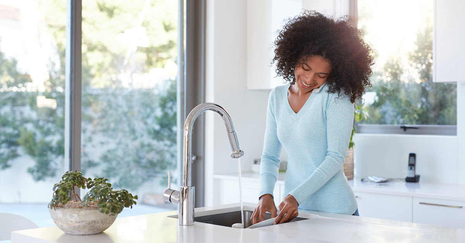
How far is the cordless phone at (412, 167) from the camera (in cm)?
279.5
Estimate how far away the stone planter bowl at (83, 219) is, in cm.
116.9
